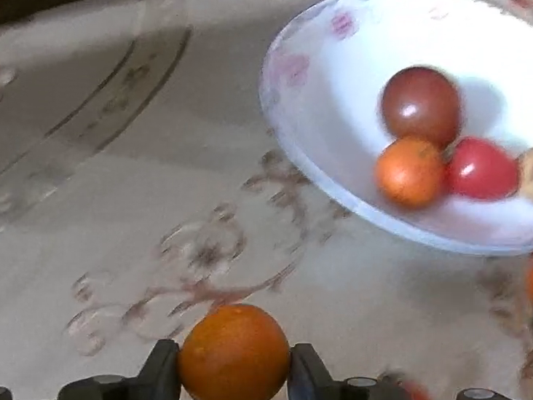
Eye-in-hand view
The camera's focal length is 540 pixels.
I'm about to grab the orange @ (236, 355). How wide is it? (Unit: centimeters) 3.2
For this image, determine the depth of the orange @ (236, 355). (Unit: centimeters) 14.4
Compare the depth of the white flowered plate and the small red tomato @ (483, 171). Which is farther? white flowered plate
